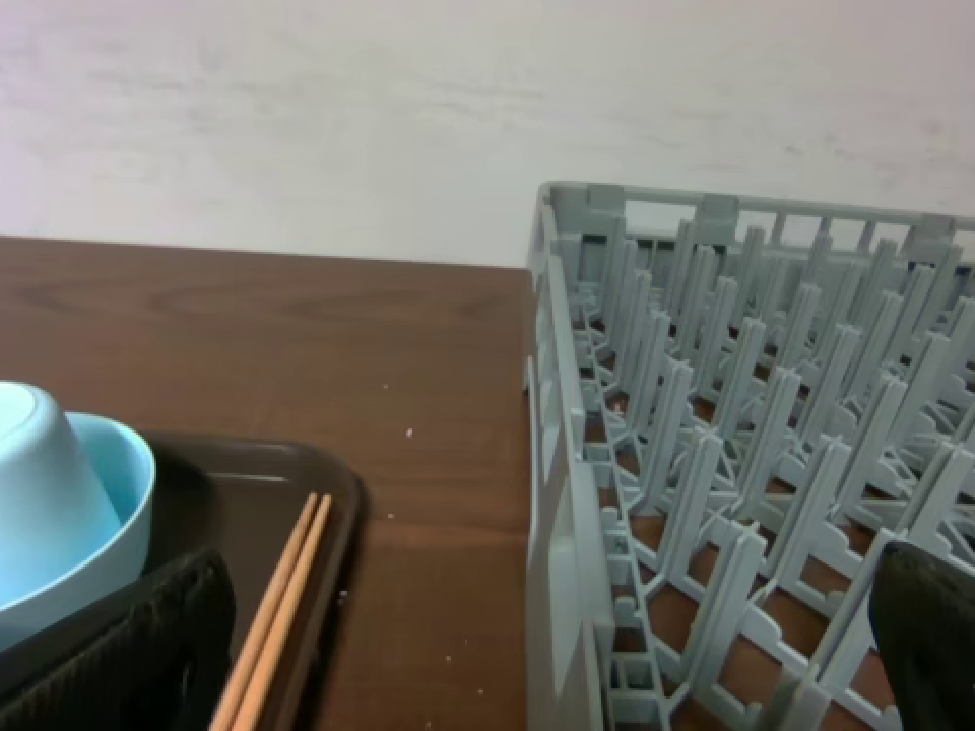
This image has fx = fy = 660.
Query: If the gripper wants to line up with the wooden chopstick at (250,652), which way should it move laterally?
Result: left
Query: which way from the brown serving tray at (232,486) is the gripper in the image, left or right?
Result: right
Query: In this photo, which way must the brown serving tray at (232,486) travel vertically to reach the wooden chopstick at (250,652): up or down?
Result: down
